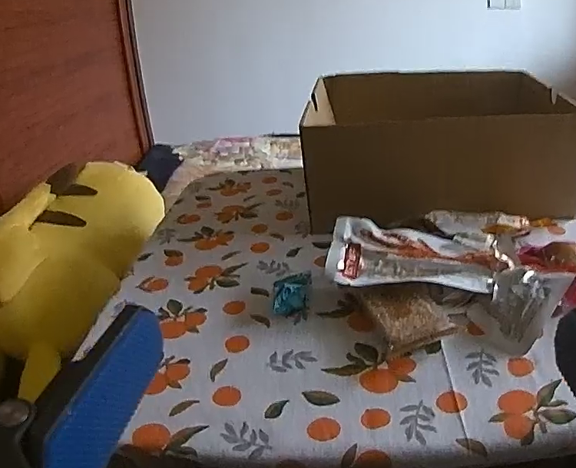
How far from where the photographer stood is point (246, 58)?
7.293 feet

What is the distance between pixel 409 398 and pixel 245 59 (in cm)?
217.2

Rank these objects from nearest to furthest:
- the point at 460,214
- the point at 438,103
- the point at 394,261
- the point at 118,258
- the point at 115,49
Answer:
the point at 394,261 < the point at 460,214 < the point at 438,103 < the point at 118,258 < the point at 115,49

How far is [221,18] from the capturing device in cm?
213.4

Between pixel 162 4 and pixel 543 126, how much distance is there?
7.205 feet

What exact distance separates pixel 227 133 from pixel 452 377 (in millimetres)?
2257

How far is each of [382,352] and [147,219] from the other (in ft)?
1.752

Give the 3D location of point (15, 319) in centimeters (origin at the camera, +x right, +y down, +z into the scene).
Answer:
(-38.7, 13.0, 58.1)

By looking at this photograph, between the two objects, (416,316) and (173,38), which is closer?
(416,316)

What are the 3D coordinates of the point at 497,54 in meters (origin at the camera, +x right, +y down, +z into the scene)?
(1.022, -0.879, 2.041)

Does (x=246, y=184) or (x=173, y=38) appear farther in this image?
(x=173, y=38)

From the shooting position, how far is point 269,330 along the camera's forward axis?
0.385m

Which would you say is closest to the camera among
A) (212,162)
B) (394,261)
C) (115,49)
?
(394,261)

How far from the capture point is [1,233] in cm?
62.2

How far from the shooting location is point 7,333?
0.589 metres

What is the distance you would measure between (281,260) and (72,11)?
891 mm

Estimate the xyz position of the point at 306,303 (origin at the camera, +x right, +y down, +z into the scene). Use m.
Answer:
(0.015, 0.060, 0.411)

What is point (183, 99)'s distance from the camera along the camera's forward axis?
236.6 centimetres

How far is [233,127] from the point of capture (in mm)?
2416

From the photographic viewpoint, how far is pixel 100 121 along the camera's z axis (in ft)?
3.722

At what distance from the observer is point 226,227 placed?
21.64 inches

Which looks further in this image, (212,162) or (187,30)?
(187,30)

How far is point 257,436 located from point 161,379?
0.315ft
